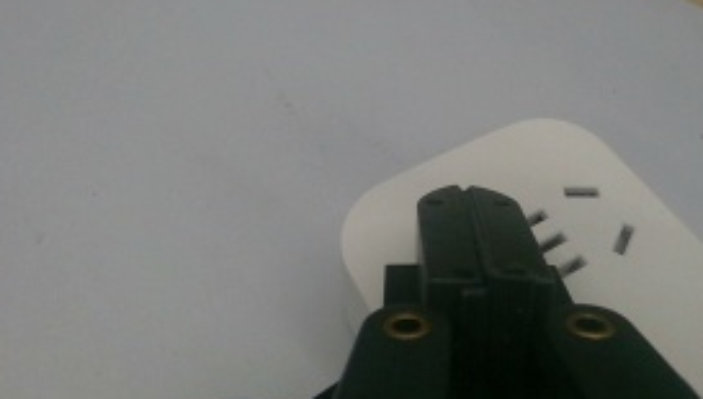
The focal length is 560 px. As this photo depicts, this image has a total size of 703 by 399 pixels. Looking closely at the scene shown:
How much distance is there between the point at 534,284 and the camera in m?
0.066

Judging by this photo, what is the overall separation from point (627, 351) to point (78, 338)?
127 mm

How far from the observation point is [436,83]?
18.4cm

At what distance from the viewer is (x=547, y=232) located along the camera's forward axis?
0.113 m

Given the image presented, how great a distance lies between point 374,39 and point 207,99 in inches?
2.39

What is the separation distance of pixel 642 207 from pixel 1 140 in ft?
0.588

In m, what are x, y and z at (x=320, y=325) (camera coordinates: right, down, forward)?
(-0.007, 0.031, 0.138)

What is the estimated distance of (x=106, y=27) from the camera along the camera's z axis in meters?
0.205

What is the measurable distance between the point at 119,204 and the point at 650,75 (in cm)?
17.2

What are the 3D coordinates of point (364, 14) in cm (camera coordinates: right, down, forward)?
(0.5, -6.8, 20.5)

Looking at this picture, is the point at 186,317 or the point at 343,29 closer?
the point at 186,317

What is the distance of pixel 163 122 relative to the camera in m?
0.178

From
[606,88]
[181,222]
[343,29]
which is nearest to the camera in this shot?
[181,222]

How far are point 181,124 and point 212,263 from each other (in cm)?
5.1

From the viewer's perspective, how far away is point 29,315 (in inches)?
5.67

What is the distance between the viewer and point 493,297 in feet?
0.217

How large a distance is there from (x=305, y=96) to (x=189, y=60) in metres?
0.043

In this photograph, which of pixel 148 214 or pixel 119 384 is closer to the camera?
pixel 119 384

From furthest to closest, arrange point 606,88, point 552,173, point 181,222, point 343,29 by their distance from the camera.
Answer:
1. point 343,29
2. point 606,88
3. point 181,222
4. point 552,173

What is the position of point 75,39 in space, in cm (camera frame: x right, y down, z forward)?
(-9.4, -5.5, 20.1)

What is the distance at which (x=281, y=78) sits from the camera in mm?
187

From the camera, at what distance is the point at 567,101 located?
17.7 centimetres

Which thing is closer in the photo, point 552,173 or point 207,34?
point 552,173
